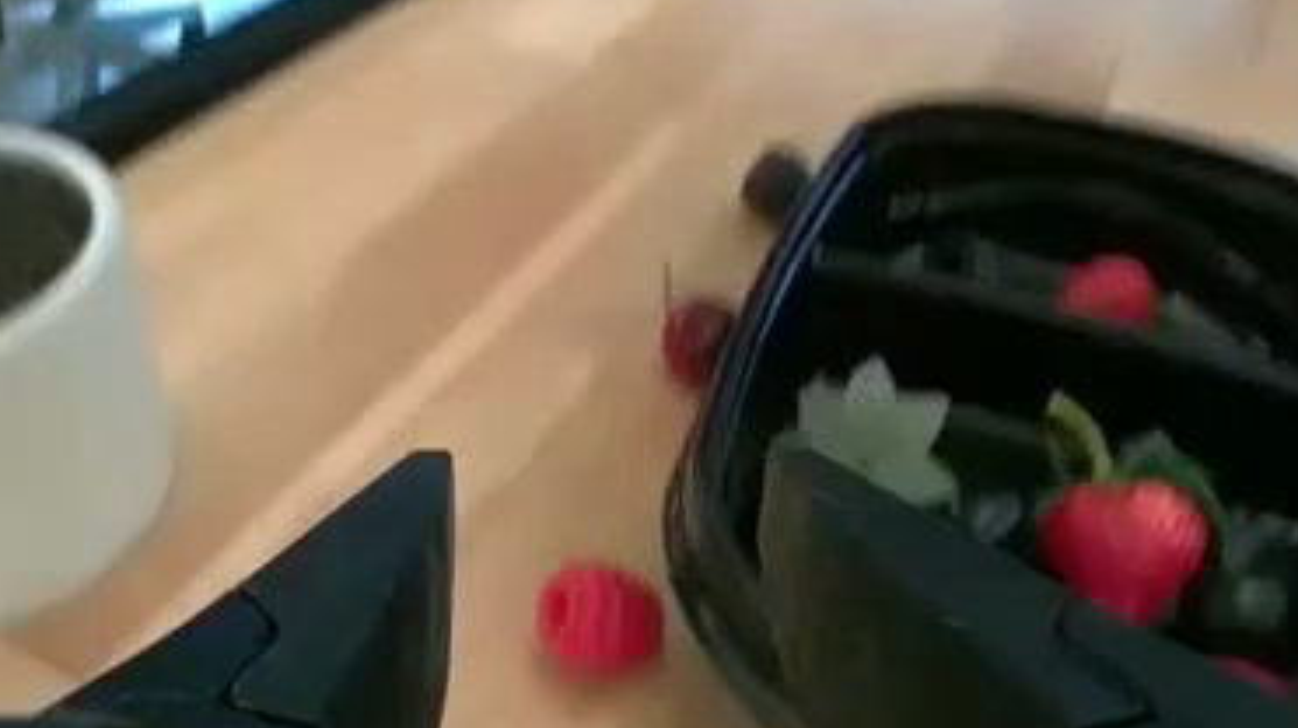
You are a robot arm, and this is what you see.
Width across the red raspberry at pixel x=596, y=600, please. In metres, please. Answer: 0.026 meters
